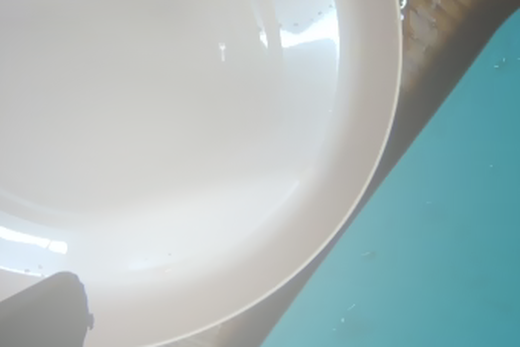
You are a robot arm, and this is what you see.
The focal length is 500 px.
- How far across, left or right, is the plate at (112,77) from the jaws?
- left by 7.2 centimetres
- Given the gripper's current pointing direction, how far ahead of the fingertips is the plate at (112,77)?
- 8.6 centimetres
